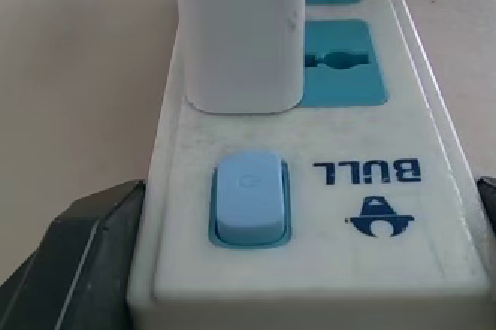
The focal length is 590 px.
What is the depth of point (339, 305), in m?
0.086
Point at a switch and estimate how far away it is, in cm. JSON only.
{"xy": [251, 200], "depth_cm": 9.4}
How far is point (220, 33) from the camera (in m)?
0.105
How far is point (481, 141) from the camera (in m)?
0.155
